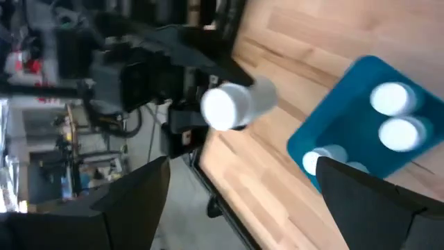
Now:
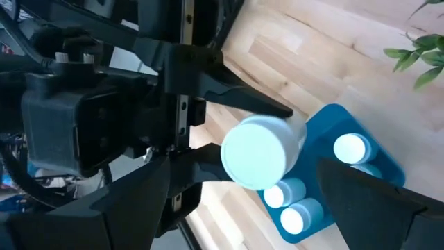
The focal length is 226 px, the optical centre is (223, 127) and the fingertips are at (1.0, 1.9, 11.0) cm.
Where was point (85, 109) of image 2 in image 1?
[126, 71]
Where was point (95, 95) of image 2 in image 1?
[133, 63]
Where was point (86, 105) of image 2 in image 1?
[127, 69]
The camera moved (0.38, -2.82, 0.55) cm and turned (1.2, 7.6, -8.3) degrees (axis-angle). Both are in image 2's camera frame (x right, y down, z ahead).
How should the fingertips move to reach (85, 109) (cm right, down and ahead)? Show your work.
In image 1: (126, 71)
Lens distortion: small
Without the rotation = (126, 71) rotated by (-1.2, -7.6, 8.3) degrees = (99, 56)
Parallax in y = 56 - 109 = -53 px
Pixels from centre = 56 - 127 = -71 px
Depth = (focal length * move down - pixels from centre * move ahead) / parallax = (226 * (-2.82) - (-71) * 0.55) / (-53) = (-637.32 - (-39.05)) / (-53) = -598.27 / (-53) = 11.3 cm
Right of the camera = (x - centre x) * depth / focal length = (85 - 223) * 11.3 / 226 = -6.9 cm
Down from the camera = (y - centre y) * depth / focal length = (109 - 127) * 11.3 / 226 = -0.9 cm
Offset = (right, down, depth) - fingertips = (-6.9, -0.9, 11.3) - (1.0, 1.9, 11.0) = (-7.9, -2.8, 0.3) cm
Between the fingers? no
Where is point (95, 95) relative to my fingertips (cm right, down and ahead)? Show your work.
In image 1: (133, 63)
Lens distortion: small
Without the rotation = (133, 63) rotated by (-1.2, -7.6, 8.3) degrees = (108, 49)
Parallax in y = 49 - 95 = -46 px
Pixels from centre = 49 - 127 = -78 px
Depth = (focal length * move down - pixels from centre * move ahead) / parallax = (226 * (-2.82) - (-78) * 0.55) / (-46) = (-637.32 - (-42.9)) / (-46) = -594.42 / (-46) = 12.9 cm
Right of the camera = (x - centre x) * depth / focal length = (95 - 223) * 12.9 / 226 = -7.3 cm
Down from the camera = (y - centre y) * depth / focal length = (95 - 127) * 12.9 / 226 = -1.8 cm
Offset = (right, down, depth) - fingertips = (-7.3, -1.8, 12.9) - (1.0, 1.9, 11.0) = (-8.3, -3.7, 1.9) cm
Between the fingers? no
